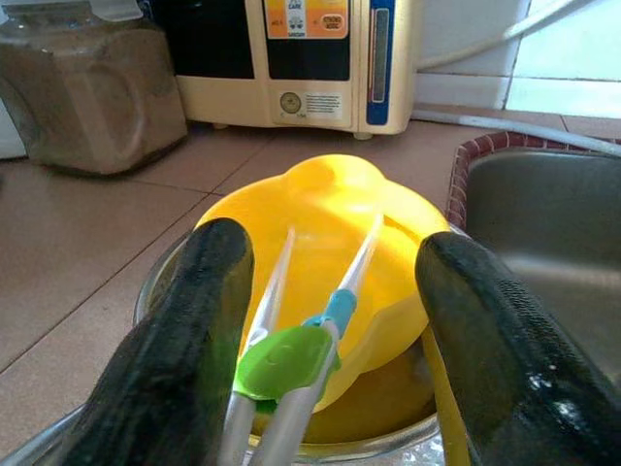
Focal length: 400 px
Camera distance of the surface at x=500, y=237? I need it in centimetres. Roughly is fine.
It's roughly 43 centimetres from the lens.

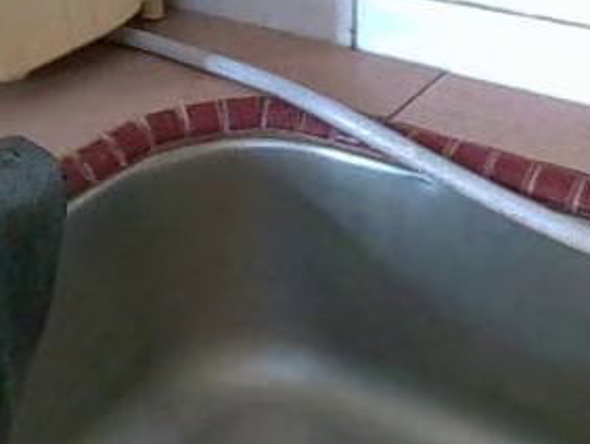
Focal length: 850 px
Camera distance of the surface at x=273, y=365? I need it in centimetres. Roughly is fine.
It's roughly 44 centimetres from the lens.

